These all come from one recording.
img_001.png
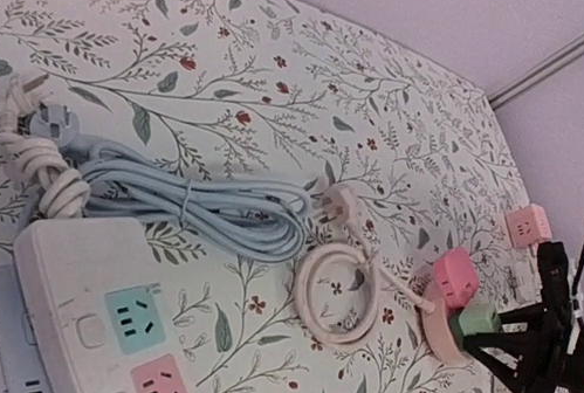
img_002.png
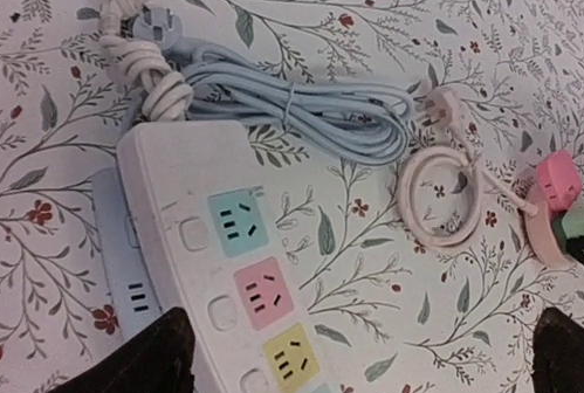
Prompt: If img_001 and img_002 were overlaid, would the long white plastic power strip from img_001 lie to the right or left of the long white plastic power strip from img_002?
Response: Left.

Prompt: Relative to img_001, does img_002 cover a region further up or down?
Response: Down.

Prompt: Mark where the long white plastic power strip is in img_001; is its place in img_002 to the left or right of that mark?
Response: Right.

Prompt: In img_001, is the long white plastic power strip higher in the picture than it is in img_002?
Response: No.

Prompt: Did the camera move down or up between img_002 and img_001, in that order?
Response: Up.

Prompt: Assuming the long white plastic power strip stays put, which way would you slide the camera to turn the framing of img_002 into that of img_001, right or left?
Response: Right.

